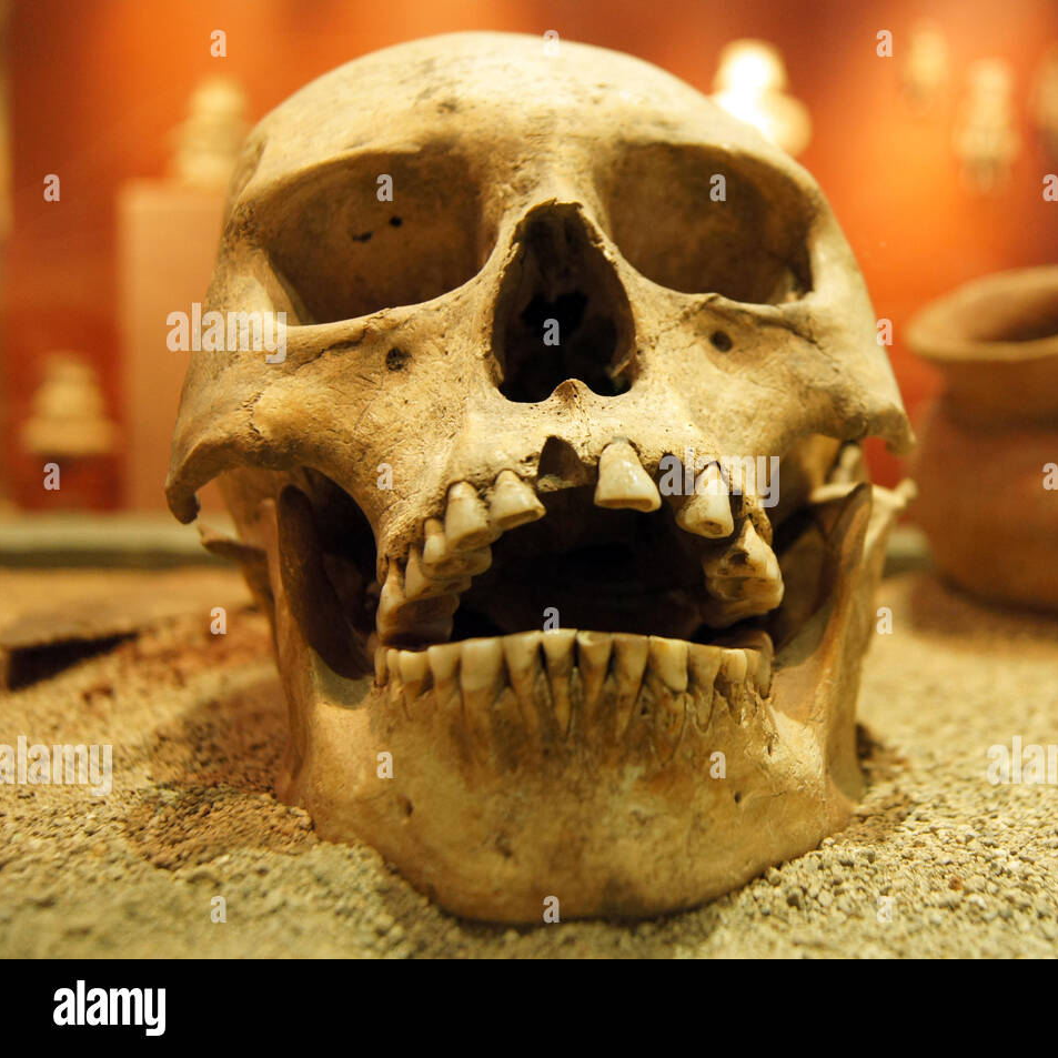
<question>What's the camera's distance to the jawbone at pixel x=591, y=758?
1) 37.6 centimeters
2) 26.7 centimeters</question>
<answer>2</answer>
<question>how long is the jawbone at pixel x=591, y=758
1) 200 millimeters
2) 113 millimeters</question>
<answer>2</answer>
